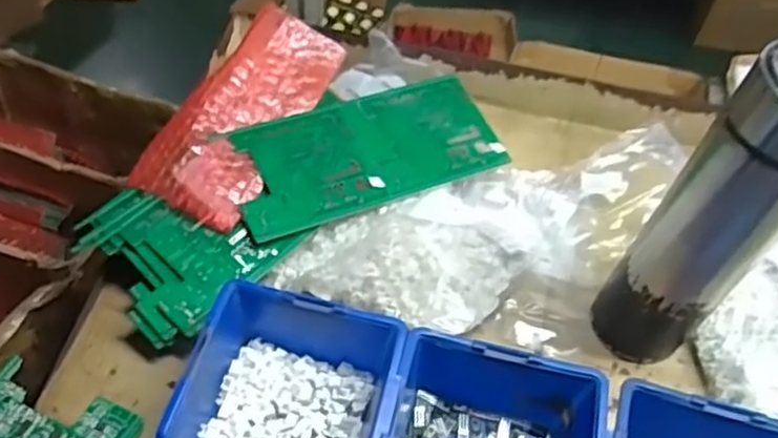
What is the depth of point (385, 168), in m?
0.544
